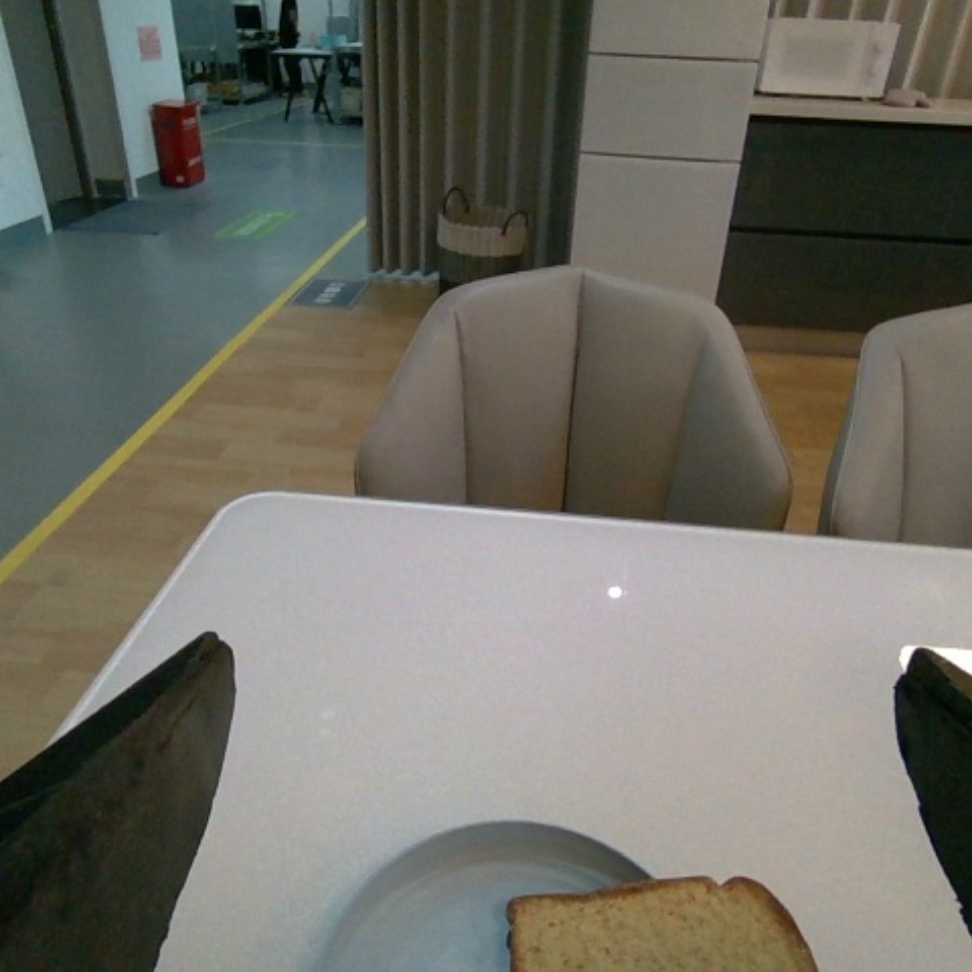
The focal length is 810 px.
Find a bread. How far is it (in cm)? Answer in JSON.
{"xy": [679, 922], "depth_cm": 39.7}
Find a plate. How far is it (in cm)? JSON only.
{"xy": [428, 912], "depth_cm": 44.4}
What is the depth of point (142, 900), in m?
0.080
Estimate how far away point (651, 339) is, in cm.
91.1
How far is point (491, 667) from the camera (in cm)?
62.8
